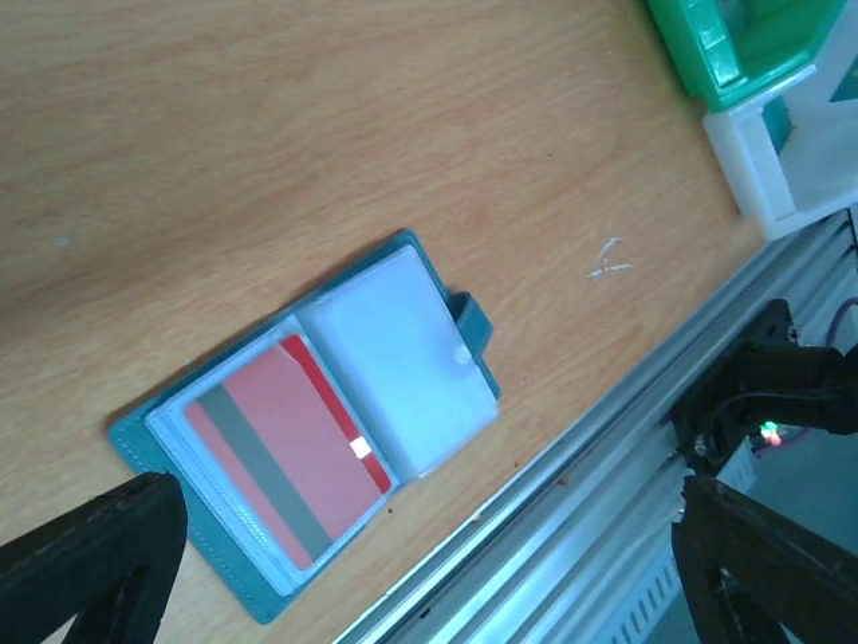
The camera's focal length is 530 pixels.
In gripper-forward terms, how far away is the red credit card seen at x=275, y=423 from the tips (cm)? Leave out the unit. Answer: 10.1
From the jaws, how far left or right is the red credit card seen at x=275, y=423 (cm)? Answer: 6.3 left
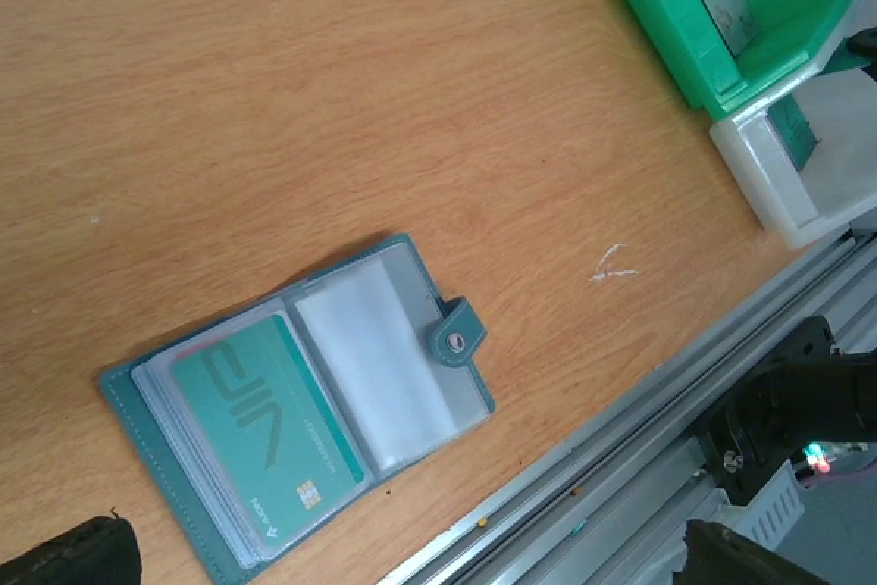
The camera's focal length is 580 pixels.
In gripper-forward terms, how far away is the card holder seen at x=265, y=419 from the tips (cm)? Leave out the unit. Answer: 13.3
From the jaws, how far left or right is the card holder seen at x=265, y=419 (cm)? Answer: 6.1 left
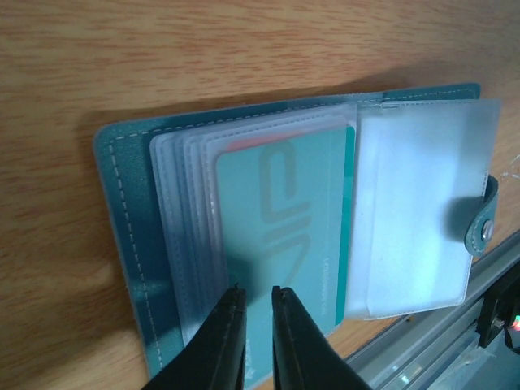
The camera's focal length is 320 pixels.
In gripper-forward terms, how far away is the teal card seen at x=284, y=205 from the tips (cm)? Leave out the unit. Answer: 1.4
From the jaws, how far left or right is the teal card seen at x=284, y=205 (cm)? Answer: 0.7 right
